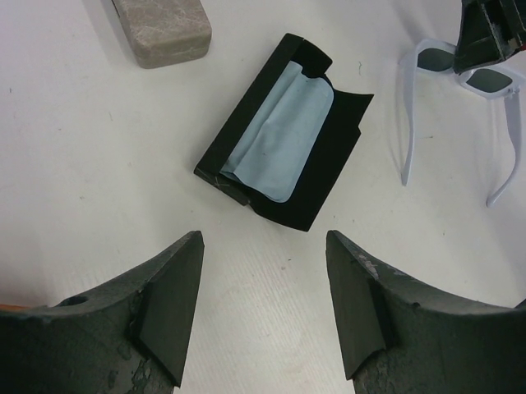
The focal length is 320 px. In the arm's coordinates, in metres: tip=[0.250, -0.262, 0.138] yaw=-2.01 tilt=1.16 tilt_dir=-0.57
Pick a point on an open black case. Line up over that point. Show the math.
Open black case: pixel (329, 172)
Spot straight below the gripper: (222, 257)
Gap right in the picture: about 0.086 m
Gap up in the picture: about 0.070 m
Picture right, in the arm's axes = (cos(yaw), sin(yaw)) = (cos(-2.01), sin(-2.01)) = (-0.425, -0.905)
Picture up, in the arm's axes = (-sin(yaw), cos(yaw)) = (0.905, -0.425)
Move = gap right * picture right + gap up * picture up = 0.086 * (-0.425, -0.905) + 0.070 * (0.905, -0.425) = (0.027, -0.108) m
Goal = tip + move = (0.250, -0.262) + (0.027, -0.108) = (0.277, -0.370) m
Length of the move = sqrt(0.027^2 + (-0.108)^2) = 0.111 m
Lined up before the move (within 0.02 m)? 0.111 >= 0.02, so no
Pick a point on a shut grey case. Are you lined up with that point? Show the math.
Shut grey case: pixel (160, 28)
Spot straight below the gripper: (222, 257)
Gap right in the picture: about -0.061 m
Gap up in the picture: about 0.177 m
Picture right, in the arm's axes = (cos(yaw), sin(yaw)) = (cos(-2.01), sin(-2.01)) = (-0.425, -0.905)
Picture up, in the arm's axes = (-sin(yaw), cos(yaw)) = (0.905, -0.425)
Move = gap right * picture right + gap up * picture up = -0.061 * (-0.425, -0.905) + 0.177 * (0.905, -0.425) = (0.186, -0.020) m
Goal = tip + move = (0.250, -0.262) + (0.186, -0.020) = (0.436, -0.282) m
Length of the move = sqrt(0.186^2 + (-0.020)^2) = 0.187 m
Lined up (within 0.02 m)? 0.187 >= 0.02, so no
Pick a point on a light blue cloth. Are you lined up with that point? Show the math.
Light blue cloth: pixel (279, 135)
Spot straight below the gripper: (222, 257)
Gap right in the picture: about 0.047 m
Gap up in the picture: about 0.108 m
Picture right, in the arm's axes = (cos(yaw), sin(yaw)) = (cos(-2.01), sin(-2.01)) = (-0.425, -0.905)
Picture up, in the arm's axes = (-sin(yaw), cos(yaw)) = (0.905, -0.425)
Move = gap right * picture right + gap up * picture up = 0.047 * (-0.425, -0.905) + 0.108 * (0.905, -0.425) = (0.078, -0.088) m
Goal = tip + move = (0.250, -0.262) + (0.078, -0.088) = (0.328, -0.350) m
Length of the move = sqrt(0.078^2 + (-0.088)^2) = 0.118 m
Lined up (within 0.02 m)? 0.118 >= 0.02, so no
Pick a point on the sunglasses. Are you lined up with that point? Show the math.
Sunglasses: pixel (408, 115)
Spot straight below the gripper: (222, 257)
Gap right in the picture: about 0.202 m
Gap up in the picture: about 0.157 m
Picture right, in the arm's axes = (cos(yaw), sin(yaw)) = (cos(-2.01), sin(-2.01)) = (-0.425, -0.905)
Picture up, in the arm's axes = (-sin(yaw), cos(yaw)) = (0.905, -0.425)
Move = gap right * picture right + gap up * picture up = 0.202 * (-0.425, -0.905) + 0.157 * (0.905, -0.425) = (0.056, -0.250) m
Goal = tip + move = (0.250, -0.262) + (0.056, -0.250) = (0.306, -0.512) m
Length of the move = sqrt(0.056^2 + (-0.250)^2) = 0.256 m
Lined up (within 0.02 m)? 0.256 >= 0.02, so no
